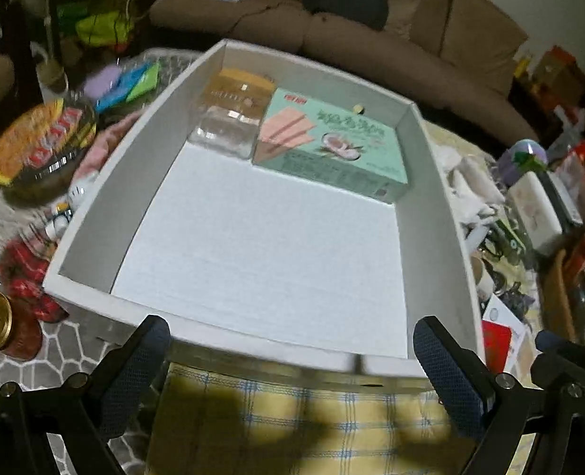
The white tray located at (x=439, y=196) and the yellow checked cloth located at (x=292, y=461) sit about 0.30 m from each other.
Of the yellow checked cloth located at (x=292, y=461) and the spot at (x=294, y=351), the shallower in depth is the spot at (x=294, y=351).
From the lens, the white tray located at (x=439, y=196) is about 0.30 m away.
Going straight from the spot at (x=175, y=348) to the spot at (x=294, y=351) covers 0.08 m.
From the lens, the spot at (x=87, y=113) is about 0.28 m away.
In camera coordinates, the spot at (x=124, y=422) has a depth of 0.06 m.
